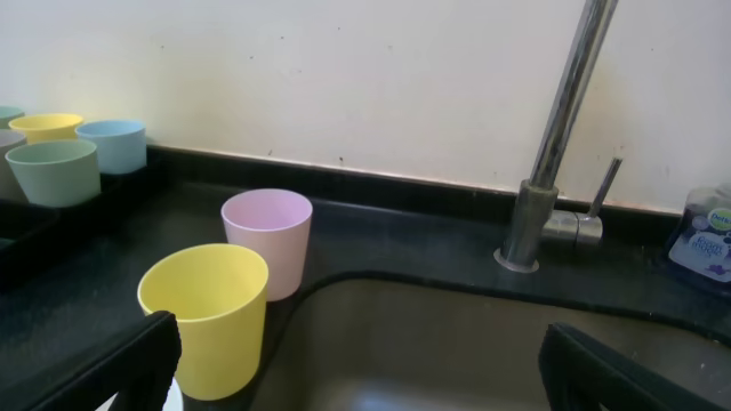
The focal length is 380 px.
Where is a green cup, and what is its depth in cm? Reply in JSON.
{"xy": [51, 169], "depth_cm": 36.3}
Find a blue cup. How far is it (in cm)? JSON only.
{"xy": [112, 144], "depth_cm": 44.6}
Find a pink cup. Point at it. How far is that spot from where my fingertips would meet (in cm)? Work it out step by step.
Where the fingertips would meet: pixel (364, 324), depth ≈ 9.9 cm
Pink cup: pixel (266, 233), depth ≈ 29.2 cm
Forward = object depth - fingertip depth = 29.2 - 9.9 = 19.3 cm
Right of the fingertips ≈ -7.6 cm
Down from the fingertips ≈ -1.2 cm
Total distance = sqrt(forward^2 + right^2 + down^2) = sqrt(19.3^2 + (-7.6)^2 + (-1.2)^2) = 20.8 cm
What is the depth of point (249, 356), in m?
0.25
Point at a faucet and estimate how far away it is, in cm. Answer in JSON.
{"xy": [561, 136], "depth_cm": 34.4}
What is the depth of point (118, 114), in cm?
52.1
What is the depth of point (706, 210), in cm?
39.0
